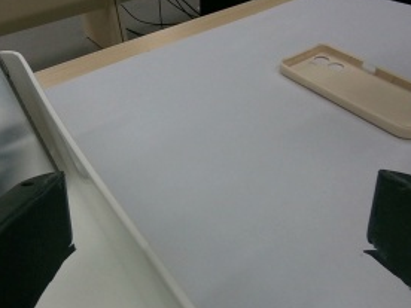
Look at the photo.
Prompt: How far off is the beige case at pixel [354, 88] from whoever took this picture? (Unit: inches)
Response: Approximately 14.3in.

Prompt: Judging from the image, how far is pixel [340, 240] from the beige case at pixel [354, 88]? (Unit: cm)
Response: Close to 20.4cm.

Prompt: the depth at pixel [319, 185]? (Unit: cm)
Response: Roughly 26.1cm.

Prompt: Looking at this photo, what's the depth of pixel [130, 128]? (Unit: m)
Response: That's 0.320m.

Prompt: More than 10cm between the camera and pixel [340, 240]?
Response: yes

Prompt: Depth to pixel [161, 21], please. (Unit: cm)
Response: Somewhere near 212.0cm.

